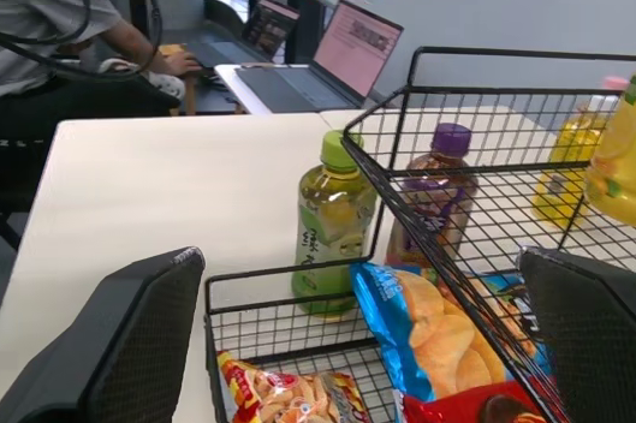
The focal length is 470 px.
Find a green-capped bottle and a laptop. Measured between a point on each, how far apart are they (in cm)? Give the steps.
Green-capped bottle: pixel (338, 198), depth: about 33.3 cm
Laptop: pixel (358, 41), depth: about 122.3 cm
Difference in the image plane: about 45.8 cm
Depth difference = 122.3 - 33.3 = 89.0 cm
Total distance = sqrt(difference in the image plane^2 + depth difference^2) = sqrt(45.8^2 + 89.0^2) = 100.1 cm
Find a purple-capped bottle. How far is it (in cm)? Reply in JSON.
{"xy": [441, 198], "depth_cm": 36.6}
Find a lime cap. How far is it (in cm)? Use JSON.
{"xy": [334, 156], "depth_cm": 32.4}
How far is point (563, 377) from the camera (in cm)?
8.6
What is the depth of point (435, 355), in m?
0.270
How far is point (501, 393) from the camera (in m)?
0.247
